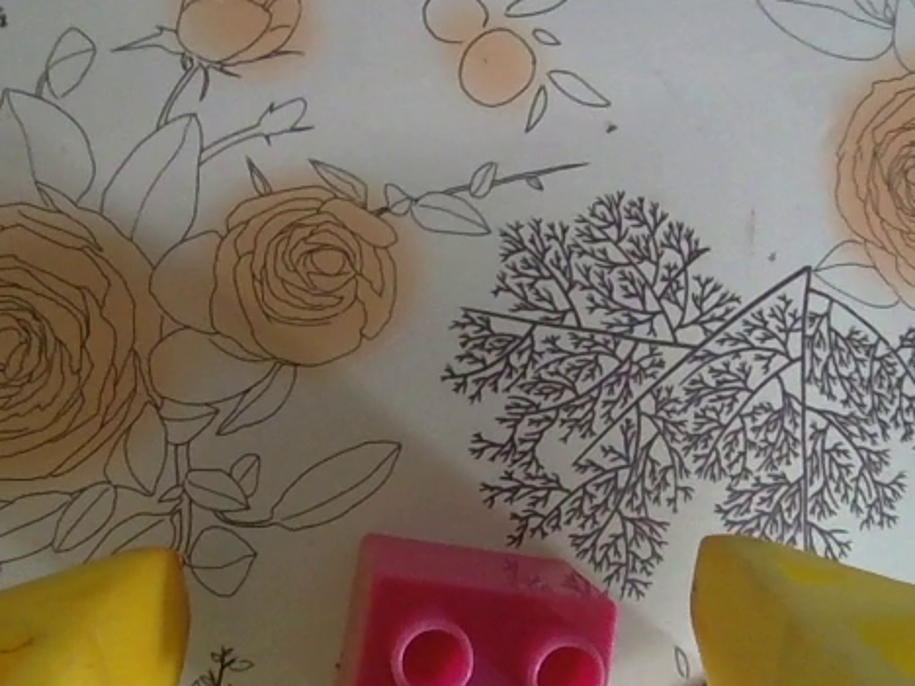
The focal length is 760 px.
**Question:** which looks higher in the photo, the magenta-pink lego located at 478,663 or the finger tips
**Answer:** the finger tips

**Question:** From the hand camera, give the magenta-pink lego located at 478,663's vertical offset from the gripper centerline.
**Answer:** down 0.3in

